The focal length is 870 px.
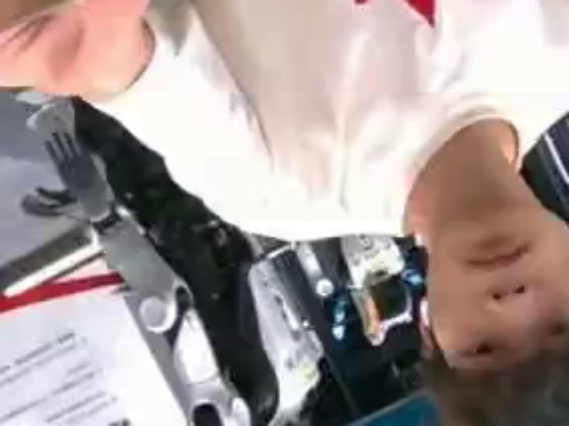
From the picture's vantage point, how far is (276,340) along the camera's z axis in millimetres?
2087

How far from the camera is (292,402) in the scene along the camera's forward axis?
2096mm

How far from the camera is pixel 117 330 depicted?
6550 mm

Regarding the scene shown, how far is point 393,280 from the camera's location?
14.873 feet

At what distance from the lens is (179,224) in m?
2.089

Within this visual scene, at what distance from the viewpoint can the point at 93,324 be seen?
21.543 ft

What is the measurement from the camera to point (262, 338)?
6.757 feet

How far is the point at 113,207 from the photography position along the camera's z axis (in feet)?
6.560

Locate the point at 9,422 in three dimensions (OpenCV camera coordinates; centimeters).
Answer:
(-209.0, 159.6, 647.2)

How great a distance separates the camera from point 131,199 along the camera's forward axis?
81.04 inches
